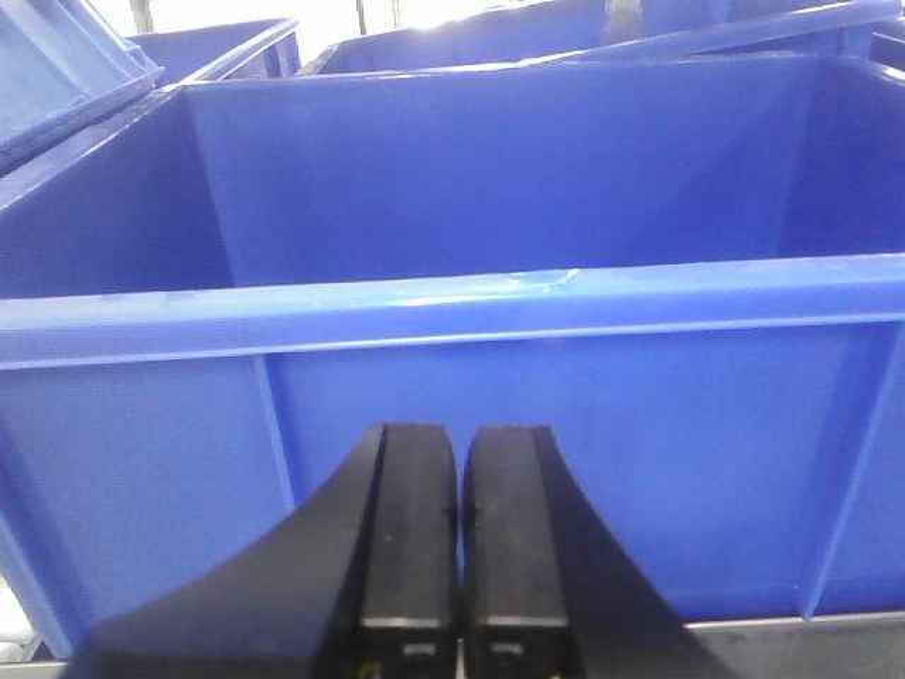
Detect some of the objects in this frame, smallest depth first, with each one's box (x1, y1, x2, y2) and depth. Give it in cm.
- blue plastic bin: [0, 55, 905, 655]; 20.4 cm
- blue plastic bin: [0, 0, 160, 174]; 45.3 cm
- blue plastic bin: [871, 20, 905, 69]; 50.7 cm
- blue plastic bin: [127, 18, 300, 85]; 79.7 cm

